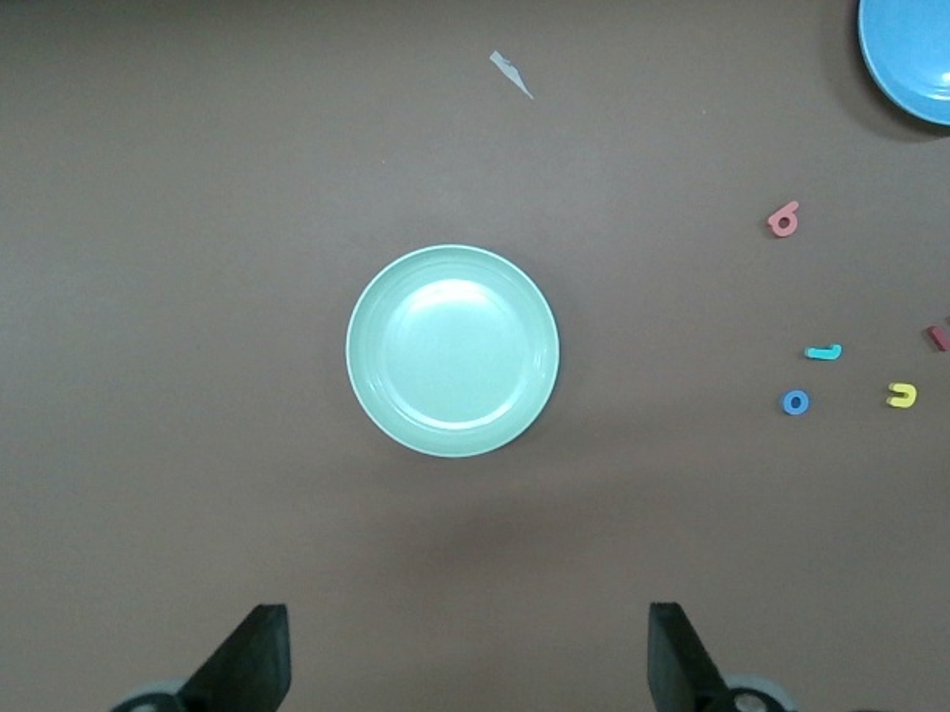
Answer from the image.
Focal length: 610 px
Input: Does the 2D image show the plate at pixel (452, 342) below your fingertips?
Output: no
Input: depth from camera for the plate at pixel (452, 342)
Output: 23.1 inches
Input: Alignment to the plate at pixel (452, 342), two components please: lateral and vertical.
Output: 1.7 inches to the left, 2.6 inches up
